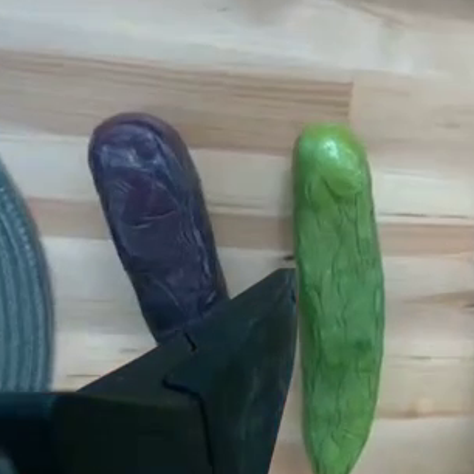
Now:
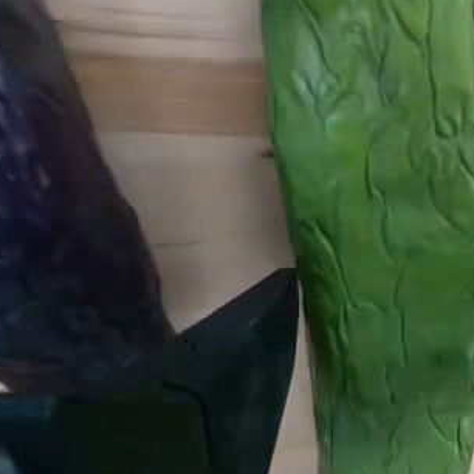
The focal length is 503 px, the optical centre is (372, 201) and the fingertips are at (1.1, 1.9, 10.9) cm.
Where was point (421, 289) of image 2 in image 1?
[353, 313]
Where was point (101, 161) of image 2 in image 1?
[217, 259]
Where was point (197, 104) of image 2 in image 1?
[255, 235]
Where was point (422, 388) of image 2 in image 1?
[353, 357]
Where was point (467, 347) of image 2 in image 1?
[371, 340]
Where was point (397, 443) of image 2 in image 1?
[342, 388]
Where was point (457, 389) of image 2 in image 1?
[368, 360]
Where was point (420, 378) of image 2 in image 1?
[352, 352]
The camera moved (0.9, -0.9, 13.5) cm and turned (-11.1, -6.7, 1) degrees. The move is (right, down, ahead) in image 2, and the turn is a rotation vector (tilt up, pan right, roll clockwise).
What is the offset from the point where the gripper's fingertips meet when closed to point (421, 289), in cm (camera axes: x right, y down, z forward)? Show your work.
Same point in image 1: (353, 313)
Lens distortion: small
Corrected for the turn = (353, 313) rotated by (11.1, 6.7, -1) degrees = (413, 214)
Shift in y = 214 - 289 = -75 px
Pixels from centre = 214 - 201 = 13 px
Depth = (focal length * move down - pixels from centre * move ahead) / shift = (503 * (-0.9) - 13 * 13.5) / (-75) = (-452.7 - 175.5) / (-75) = -628.2 / (-75) = 8.4 cm
Right of the camera = (x - centre x) * depth / focal length = (421 - 372) * 8.4 / 503 = 0.8 cm
Down from the camera = (y - centre y) * depth / focal length = (289 - 201) * 8.4 / 503 = 1.5 cm
Offset = (right, down, depth) - fingertips = (0.8, 1.5, 8.4) - (1.1, 1.9, 10.9) = (-0.3, -0.4, -2.5) cm
If I closed now, would that point be between the fingertips? maybe
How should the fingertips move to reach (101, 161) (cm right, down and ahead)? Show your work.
Same point in image 1: (217, 259)
Lens distortion: small
Corrected for the turn = (217, 259) rotated by (11.1, 6.7, -1) degrees = (280, 163)
Shift in x = 280 - 101 = 179 px
Pixels from centre = 280 - 372 = -92 px
Depth = (focal length * move right - pixels from centre * move ahead) / shift = (503 * 0.9 - (-92) * 13.5) / 179 = (452.7 - (-1242)) / 179 = 1694.7 / 179 = 9.5 cm
Right of the camera = (x - centre x) * depth / focal length = (101 - 372) * 9.5 / 503 = -5.1 cm
Down from the camera = (y - centre y) * depth / focal length = (161 - 201) * 9.5 / 503 = -0.8 cm
Offset = (right, down, depth) - fingertips = (-5.1, -0.8, 9.5) - (1.1, 1.9, 10.9) = (-6.2, -2.7, -1.4) cm
If I closed now, would that point be between the fingertips? no
